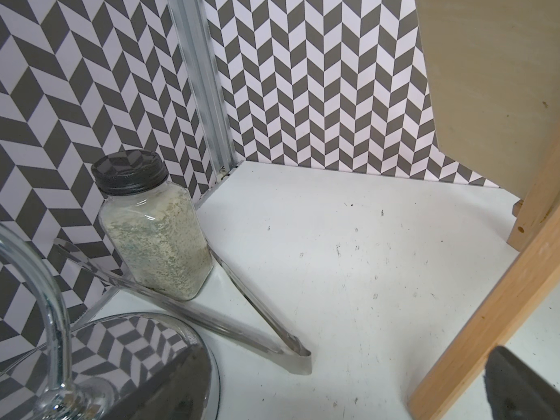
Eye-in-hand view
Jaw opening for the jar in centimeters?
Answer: The jar is roughly 7.8 centimeters across.
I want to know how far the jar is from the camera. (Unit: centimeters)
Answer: The jar has a depth from the camera of 22.3 centimeters.
